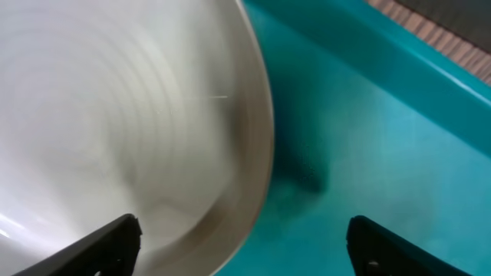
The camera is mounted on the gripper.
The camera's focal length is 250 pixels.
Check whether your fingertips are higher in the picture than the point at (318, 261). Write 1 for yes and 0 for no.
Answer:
1.
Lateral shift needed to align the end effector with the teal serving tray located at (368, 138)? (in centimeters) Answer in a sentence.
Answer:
The lateral shift required before the jaws line up with the teal serving tray located at (368, 138) is 5.3 cm to the right.
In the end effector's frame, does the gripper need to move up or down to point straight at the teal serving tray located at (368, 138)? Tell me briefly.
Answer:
Shift up.
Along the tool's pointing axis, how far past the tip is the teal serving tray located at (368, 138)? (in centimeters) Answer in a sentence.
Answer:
In the gripper's forward direction, the gap from the tips to the teal serving tray located at (368, 138) measures 2.4 cm.
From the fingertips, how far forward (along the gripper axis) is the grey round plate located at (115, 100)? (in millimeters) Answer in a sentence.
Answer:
Looking down the gripper's axis, the fingertips are behind the grey round plate located at (115, 100) by 31 mm.
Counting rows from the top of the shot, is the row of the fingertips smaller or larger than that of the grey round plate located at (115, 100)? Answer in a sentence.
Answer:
The row number is larger for the fingertips.
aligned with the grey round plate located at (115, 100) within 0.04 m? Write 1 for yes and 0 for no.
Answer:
0
